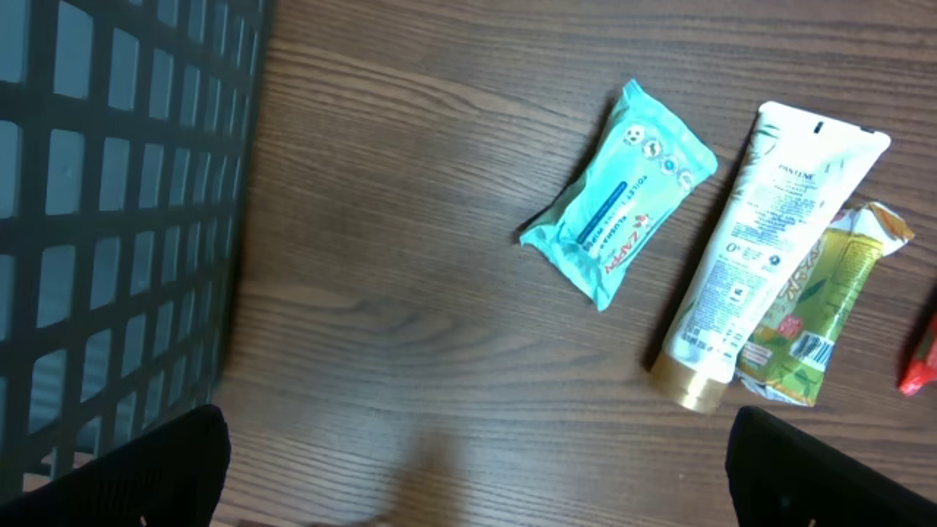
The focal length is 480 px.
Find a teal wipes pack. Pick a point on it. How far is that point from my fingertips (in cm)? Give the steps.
Where the fingertips would meet: pixel (466, 433), depth ≈ 9.5 cm
Teal wipes pack: pixel (652, 163), depth ≈ 30.4 cm
Ahead = object depth - fingertip depth = 30.4 - 9.5 = 20.9 cm
Right of the fingertips ≈ 11.7 cm
Down from the fingertips ≈ -9.9 cm
Total distance = √(ahead² + right² + down²) = √(20.9² + 11.7² + (-9.9)²) = 25.9 cm
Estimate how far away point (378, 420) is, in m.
0.36
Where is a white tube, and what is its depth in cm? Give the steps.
Location: (811, 154)
Edge pixels: (655, 384), (829, 118)
Size in the image = √((829 - 655)² + (384 - 118)²) = 318 px
Physical size ≈ 21.0 cm
Distance = focal length · physical size / size in the image = 480 · 21.0 / 318 = 31.7 cm
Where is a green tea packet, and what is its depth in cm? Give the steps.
Location: (785, 353)
Edge pixels: (765, 397), (880, 203)
Size in the image = √((880 - 765)² + (397 - 203)²) = 226 px
Physical size ≈ 14.1 cm
Distance = focal length · physical size / size in the image = 480 · 14.1 / 226 = 29.9 cm
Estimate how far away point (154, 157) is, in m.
0.20
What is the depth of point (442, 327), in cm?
35.3
